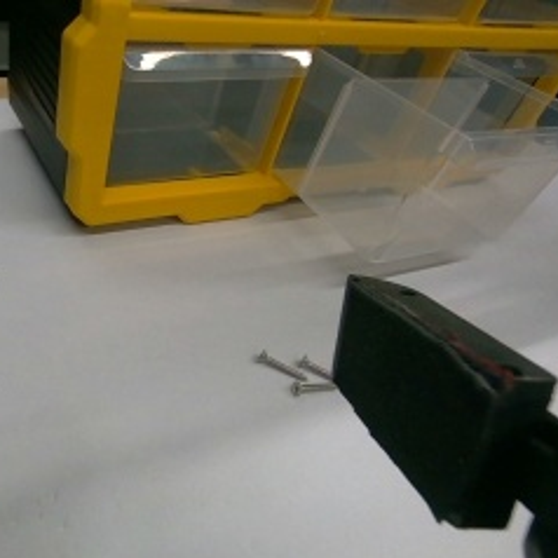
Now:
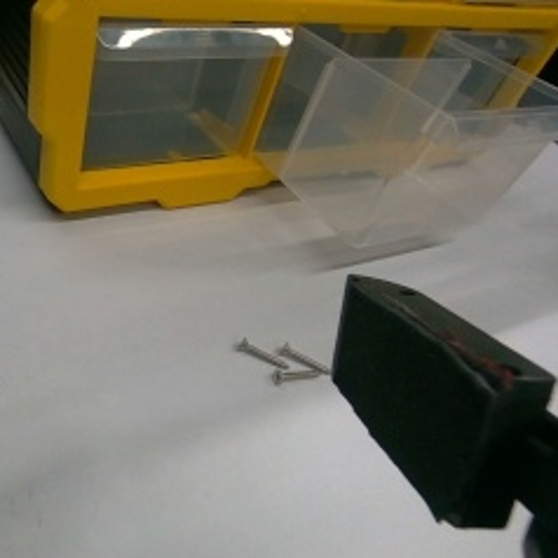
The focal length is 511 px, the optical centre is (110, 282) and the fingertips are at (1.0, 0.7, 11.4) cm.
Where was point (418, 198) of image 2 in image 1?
[436, 214]
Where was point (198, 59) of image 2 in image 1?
[219, 80]
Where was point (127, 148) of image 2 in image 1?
[150, 165]
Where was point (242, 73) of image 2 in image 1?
[262, 94]
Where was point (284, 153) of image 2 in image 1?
[303, 170]
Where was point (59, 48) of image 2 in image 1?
[88, 69]
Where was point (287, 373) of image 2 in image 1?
[306, 385]
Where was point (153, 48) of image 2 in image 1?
[177, 69]
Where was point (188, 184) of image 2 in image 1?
[208, 199]
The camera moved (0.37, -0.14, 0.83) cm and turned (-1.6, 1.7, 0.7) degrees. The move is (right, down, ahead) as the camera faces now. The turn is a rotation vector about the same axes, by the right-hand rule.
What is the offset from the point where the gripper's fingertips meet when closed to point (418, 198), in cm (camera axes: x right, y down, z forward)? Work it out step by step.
In image 1: (436, 214)
Lens distortion: small
Corrected for the turn = (436, 214) rotated by (1.6, -1.7, -0.7) degrees = (415, 197)
Parallax in x = 415 - 418 = -3 px, too small to triangulate
Depth ≈ 26.2 cm
Right of the camera = (x - centre x) * depth / focal length = (418 - 110) * 26.2 / 511 = 15.8 cm
Down from the camera = (y - centre y) * depth / focal length = (198 - 282) * 26.2 / 511 = -4.3 cm
Offset = (right, down, depth) - fingertips = (15.8, -4.3, 26.2) - (1.0, 0.7, 11.4) = (14.8, -5.0, 14.8) cm
Between the fingers? no
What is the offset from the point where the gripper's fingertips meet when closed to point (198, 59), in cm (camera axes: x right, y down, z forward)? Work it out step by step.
In image 1: (219, 80)
Lens distortion: small
Corrected for the turn = (219, 80) rotated by (1.6, -1.7, -0.7) degrees = (202, 63)
Parallax in x = 202 - 198 = 4 px, too small to triangulate
Depth ≈ 26.8 cm
Right of the camera = (x - centre x) * depth / focal length = (198 - 110) * 26.8 / 511 = 4.6 cm
Down from the camera = (y - centre y) * depth / focal length = (59 - 282) * 26.8 / 511 = -11.7 cm
Offset = (right, down, depth) - fingertips = (4.6, -11.7, 26.8) - (1.0, 0.7, 11.4) = (3.6, -12.4, 15.4) cm
Between the fingers? no
